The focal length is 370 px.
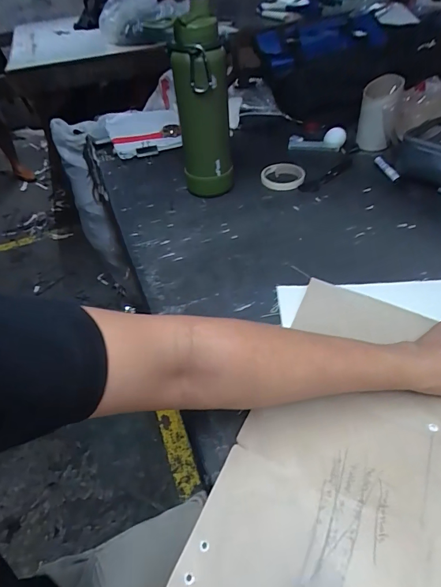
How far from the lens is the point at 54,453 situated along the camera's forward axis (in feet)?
4.292

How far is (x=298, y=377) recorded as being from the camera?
0.325m

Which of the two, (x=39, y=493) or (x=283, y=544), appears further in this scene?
(x=39, y=493)

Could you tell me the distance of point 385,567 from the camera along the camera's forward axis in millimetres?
288

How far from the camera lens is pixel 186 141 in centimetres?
88.4

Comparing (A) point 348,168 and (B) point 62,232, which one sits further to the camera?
(B) point 62,232

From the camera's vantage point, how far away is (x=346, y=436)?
358 millimetres

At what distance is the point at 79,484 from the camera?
122.4cm

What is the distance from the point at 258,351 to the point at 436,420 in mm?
210

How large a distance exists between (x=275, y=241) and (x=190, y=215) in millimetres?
180

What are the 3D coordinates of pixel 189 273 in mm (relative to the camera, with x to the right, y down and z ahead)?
(-48, -31, 568)

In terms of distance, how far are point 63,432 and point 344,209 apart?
123.2 cm

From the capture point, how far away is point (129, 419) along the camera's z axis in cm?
130.1

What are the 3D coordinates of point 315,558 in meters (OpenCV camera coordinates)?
(0.076, 0.212, 0.295)

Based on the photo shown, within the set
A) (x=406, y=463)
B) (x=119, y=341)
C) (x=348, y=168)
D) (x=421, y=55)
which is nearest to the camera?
(x=119, y=341)

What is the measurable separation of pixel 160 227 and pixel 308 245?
0.263 meters

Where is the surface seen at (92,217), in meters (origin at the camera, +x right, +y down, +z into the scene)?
(-0.445, -0.266, 1.282)

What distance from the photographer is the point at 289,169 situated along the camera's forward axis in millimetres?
761

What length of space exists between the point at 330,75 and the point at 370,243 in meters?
0.583

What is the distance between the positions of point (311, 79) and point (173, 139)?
0.372 meters

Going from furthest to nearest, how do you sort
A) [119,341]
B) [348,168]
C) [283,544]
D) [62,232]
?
[62,232] → [348,168] → [283,544] → [119,341]

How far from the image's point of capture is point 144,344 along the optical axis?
10.40 inches
